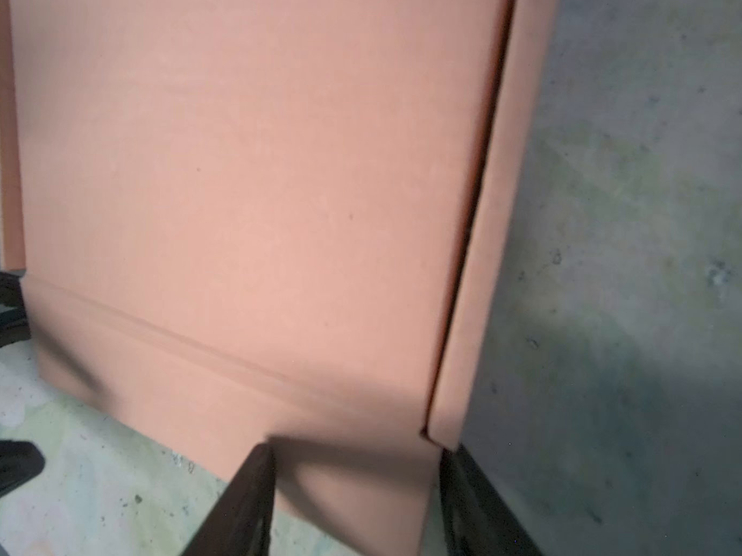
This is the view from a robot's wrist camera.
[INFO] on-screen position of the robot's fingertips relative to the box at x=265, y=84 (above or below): below
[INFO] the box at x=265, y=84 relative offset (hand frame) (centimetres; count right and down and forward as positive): -2, -8, 3
